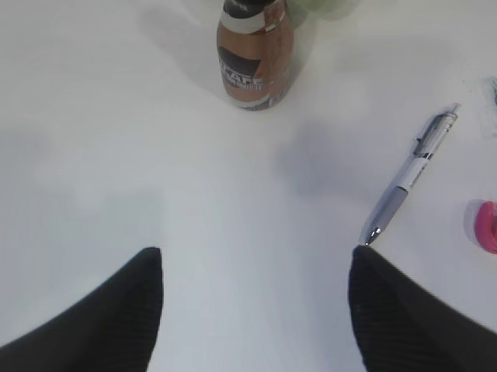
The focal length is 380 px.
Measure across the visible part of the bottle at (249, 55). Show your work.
Actual size ≈ 5.3 cm
Opposite edges: (219, 55), (291, 55)
Size in pixels = 291 − 219 = 72 px
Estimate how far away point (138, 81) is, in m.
0.36
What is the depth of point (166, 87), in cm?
35.4
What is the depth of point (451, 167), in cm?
33.1
